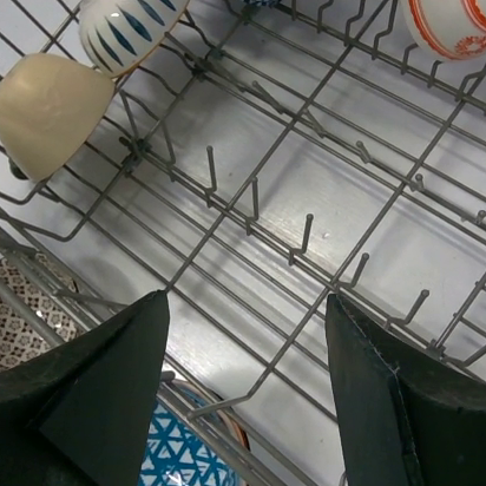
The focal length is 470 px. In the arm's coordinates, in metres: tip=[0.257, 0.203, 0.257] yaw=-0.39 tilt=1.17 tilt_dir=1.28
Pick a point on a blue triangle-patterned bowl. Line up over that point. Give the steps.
Blue triangle-patterned bowl: at (175, 473)
Spot straight below the gripper: (322, 348)
Error right in the picture: about -0.106 m
Error up in the picture: about -0.091 m
Picture right, in the arm's axes = (cos(yaw), sin(yaw)) = (cos(-0.39), sin(-0.39)) = (0.925, -0.380)
Picture up, in the arm's axes = (-sin(yaw), cos(yaw)) = (0.380, 0.925)
Move = error right * picture right + error up * picture up = -0.106 * (0.925, -0.380) + (-0.091) * (0.380, 0.925) = (-0.133, -0.044) m
New position = tip + move = (0.257, 0.203) + (-0.133, -0.044) = (0.124, 0.159) m
Length of the move = sqrt((-0.133)^2 + (-0.044)^2) = 0.140 m
Lined up to begin with (within 0.02 m)? 0.140 >= 0.02, so no
